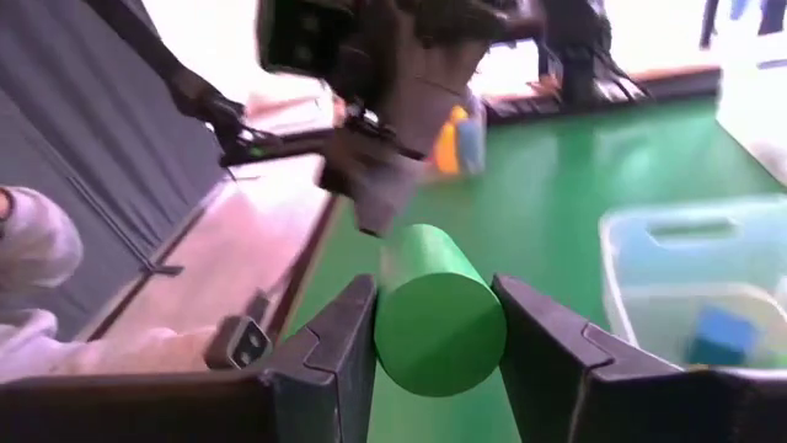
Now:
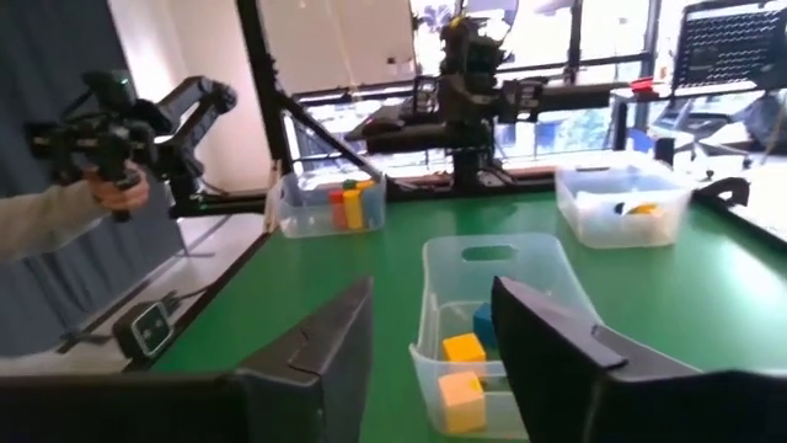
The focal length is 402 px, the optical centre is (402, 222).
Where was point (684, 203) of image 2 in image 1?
out of view
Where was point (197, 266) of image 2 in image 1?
[245, 191]
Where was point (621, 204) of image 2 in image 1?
out of view
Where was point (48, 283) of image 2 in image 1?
[112, 222]
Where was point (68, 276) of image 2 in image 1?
[128, 213]
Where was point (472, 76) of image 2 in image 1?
out of view
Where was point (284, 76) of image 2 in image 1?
out of view
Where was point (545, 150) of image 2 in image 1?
hidden
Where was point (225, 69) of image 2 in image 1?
out of view
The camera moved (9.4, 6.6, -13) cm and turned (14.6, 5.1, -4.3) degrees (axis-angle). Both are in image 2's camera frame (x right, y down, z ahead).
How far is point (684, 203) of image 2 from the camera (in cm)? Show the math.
Match in image 1: out of view, so can't triangulate
Estimated depth ≈ 49.9 cm
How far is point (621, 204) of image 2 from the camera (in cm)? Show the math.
Match in image 1: out of view, so can't triangulate
Estimated depth ≈ 50.9 cm
